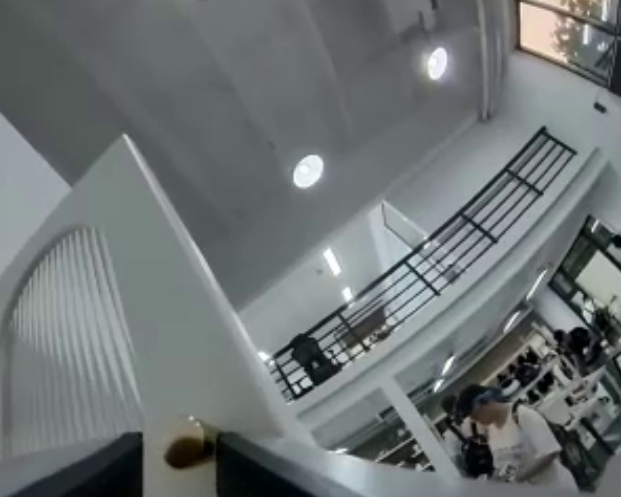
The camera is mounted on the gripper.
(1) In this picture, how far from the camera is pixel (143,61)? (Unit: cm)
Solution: 336.7 cm
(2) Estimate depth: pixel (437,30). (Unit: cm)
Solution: 519.8 cm
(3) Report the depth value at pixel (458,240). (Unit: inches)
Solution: 207.9 in
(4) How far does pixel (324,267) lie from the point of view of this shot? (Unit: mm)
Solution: 6340 mm
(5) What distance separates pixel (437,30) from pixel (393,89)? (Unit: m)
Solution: 1.312 m
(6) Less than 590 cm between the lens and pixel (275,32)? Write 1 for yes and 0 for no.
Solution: 1
